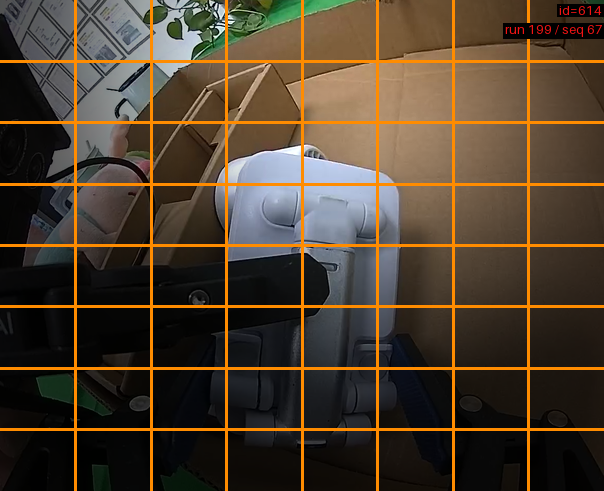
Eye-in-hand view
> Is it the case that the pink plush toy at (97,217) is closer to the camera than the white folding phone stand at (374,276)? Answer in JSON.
{"answer": false}
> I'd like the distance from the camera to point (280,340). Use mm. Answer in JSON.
{"answer_mm": 104}
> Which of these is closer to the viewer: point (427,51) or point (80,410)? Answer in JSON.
{"answer": "point (80,410)"}
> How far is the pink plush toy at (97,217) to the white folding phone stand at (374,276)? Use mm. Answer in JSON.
{"answer_mm": 204}
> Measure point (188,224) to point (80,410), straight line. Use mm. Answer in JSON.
{"answer_mm": 124}
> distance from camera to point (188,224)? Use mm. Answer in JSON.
{"answer_mm": 175}
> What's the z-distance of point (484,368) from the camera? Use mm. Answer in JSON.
{"answer_mm": 113}
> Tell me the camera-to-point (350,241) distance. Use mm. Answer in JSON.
{"answer_mm": 105}
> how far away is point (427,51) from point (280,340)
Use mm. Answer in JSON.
{"answer_mm": 287}
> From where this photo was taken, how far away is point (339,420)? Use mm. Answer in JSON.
{"answer_mm": 101}
